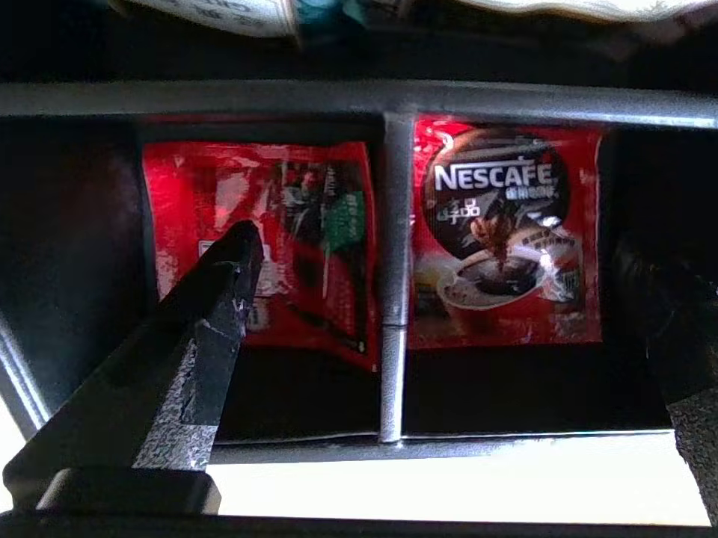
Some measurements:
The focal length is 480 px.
If I'm looking through this camera, how far away is the surface at [185, 181] (inches)?
5.5 in.
Tell me the distance between the camera and the divider near [393, 224]. (Unit: inches)
4.0 in.
I need the actual distance from the divider near [393, 224] to the red Nescafe packet near [508, 224], not the on-screen one. (Unit: inches)
2.1 in.
What distance separates the red Nescafe packet near [508, 224] from the camera (inches)?
5.5 in.
